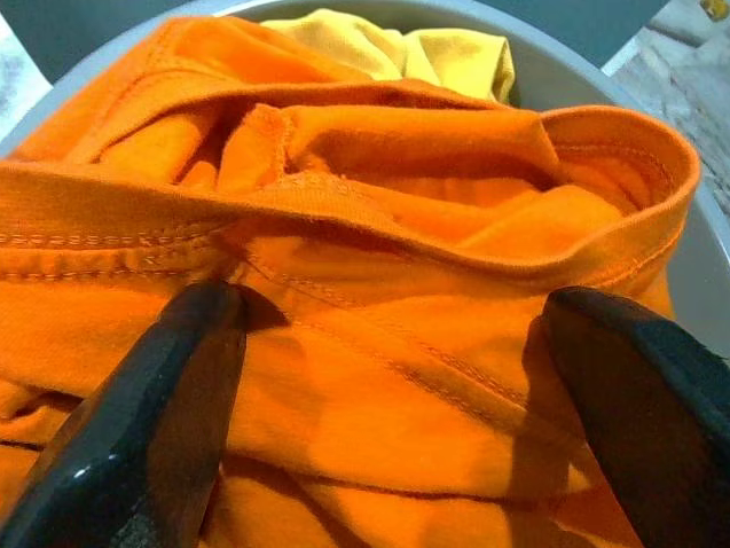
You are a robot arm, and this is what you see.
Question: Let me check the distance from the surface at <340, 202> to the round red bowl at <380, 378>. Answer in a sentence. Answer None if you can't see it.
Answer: None

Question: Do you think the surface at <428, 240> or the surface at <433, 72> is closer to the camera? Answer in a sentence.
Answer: The surface at <428, 240> is closest.

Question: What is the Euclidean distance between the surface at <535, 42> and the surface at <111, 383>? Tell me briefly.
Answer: Straight line: 21 centimeters.

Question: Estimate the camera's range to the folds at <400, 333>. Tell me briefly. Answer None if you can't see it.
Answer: 10 centimeters.

